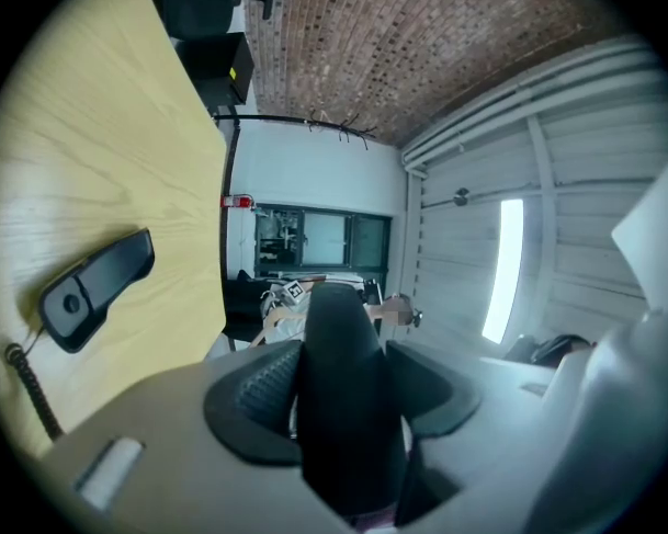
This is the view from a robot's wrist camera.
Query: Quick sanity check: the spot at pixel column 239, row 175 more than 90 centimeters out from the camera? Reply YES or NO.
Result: YES
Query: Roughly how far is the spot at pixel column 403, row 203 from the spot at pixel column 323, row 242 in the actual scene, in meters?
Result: 1.460 meters
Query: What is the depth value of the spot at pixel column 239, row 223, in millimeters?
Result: 1923 millimeters
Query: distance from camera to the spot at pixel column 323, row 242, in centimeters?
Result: 258.1 centimeters
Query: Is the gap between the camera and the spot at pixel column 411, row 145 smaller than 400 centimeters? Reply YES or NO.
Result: YES
